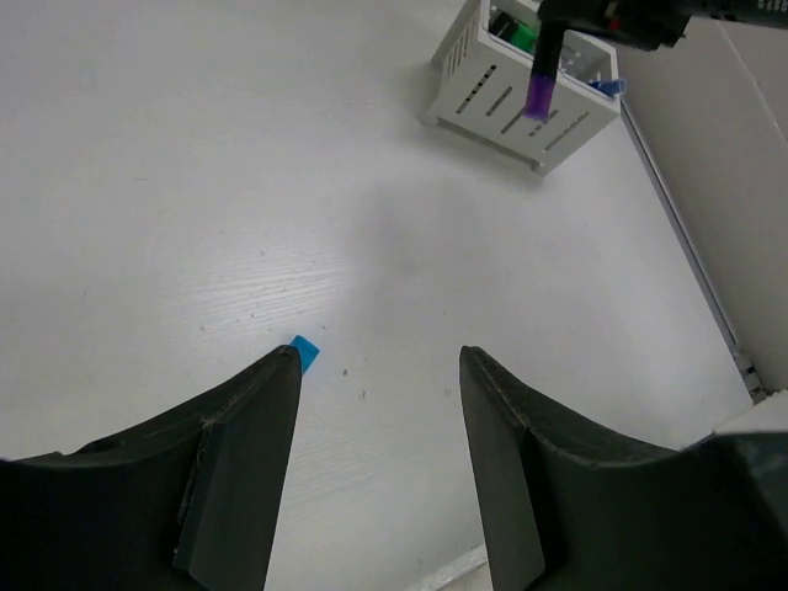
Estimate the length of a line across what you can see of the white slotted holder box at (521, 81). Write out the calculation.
Physical size: about 22.5 cm
Edge pixels: (441, 45), (610, 121)
Size in pixels = sqrt((610 - 441)^2 + (121 - 45)^2) = 185 px
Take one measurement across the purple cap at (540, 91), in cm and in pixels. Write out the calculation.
Physical size: about 3.4 cm
Edge pixels: (535, 118), (543, 76)
Size in pixels = sqrt((543 - 535)^2 + (118 - 76)^2) = 43 px
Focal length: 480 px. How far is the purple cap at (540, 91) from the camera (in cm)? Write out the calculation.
Distance from the camera = focal length * physical size / size in pixels = 480 * 3.4 / 43 = 38.0 cm
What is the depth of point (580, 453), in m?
0.064
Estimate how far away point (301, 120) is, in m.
0.516
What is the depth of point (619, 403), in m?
0.571
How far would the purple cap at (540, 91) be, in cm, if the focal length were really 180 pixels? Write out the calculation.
Distance from the camera = focal length * physical size / size in pixels = 180 * 3.4 / 43 = 14.2 cm
